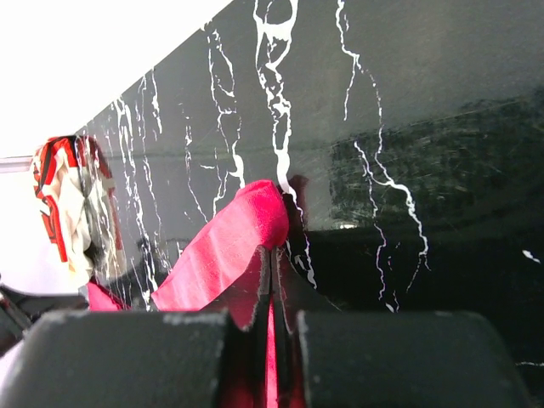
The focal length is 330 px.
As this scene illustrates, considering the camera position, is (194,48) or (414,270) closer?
(414,270)

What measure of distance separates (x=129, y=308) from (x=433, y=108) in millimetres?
394

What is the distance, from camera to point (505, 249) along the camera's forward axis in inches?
3.20

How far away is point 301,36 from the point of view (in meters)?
0.120

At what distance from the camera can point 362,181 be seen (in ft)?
0.362

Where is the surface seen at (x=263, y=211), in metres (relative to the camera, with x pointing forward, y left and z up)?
(0.140, 0.005, -0.001)

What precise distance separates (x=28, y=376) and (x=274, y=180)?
120mm

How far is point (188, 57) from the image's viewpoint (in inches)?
7.32

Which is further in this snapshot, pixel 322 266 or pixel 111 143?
pixel 111 143

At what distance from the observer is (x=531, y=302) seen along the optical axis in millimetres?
79

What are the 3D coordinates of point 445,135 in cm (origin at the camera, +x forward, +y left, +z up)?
(8.8, -4.5, 1.9)

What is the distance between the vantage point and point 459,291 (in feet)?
0.300

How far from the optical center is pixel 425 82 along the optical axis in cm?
8.9

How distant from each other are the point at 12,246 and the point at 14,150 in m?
0.209

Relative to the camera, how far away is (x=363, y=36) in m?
0.101

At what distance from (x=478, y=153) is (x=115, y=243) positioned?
0.396 meters

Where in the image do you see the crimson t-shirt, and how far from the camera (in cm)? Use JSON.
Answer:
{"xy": [234, 242], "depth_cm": 15.8}

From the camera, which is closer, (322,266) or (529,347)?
(529,347)
